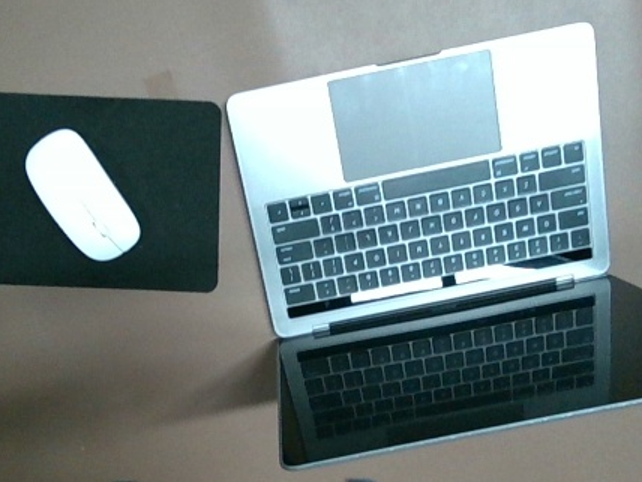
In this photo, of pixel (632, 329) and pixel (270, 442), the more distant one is pixel (270, 442).
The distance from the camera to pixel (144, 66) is 19 inches.
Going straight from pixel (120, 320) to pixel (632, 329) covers 16 inches.
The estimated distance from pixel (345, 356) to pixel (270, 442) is 5 inches.
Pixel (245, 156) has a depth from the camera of 19 inches.
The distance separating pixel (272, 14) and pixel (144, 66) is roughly 4 inches.
